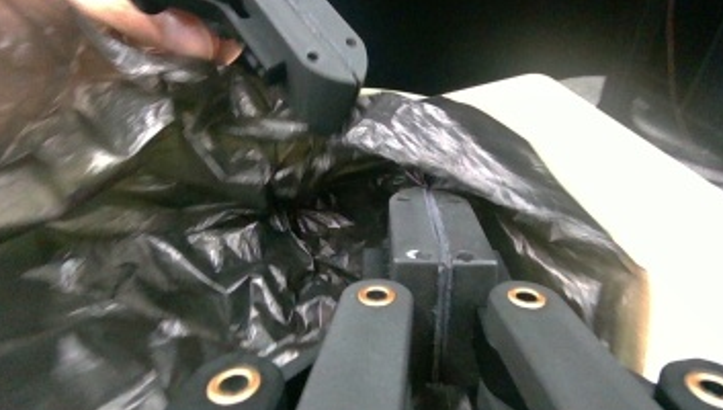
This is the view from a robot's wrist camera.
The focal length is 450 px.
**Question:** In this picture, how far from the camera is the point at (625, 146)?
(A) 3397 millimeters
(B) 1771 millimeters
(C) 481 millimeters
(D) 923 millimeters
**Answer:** (C) 481 millimeters

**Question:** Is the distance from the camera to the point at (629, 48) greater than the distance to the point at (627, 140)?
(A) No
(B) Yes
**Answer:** (B) Yes

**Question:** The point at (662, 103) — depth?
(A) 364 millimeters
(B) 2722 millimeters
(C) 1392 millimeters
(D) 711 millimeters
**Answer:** (C) 1392 millimeters

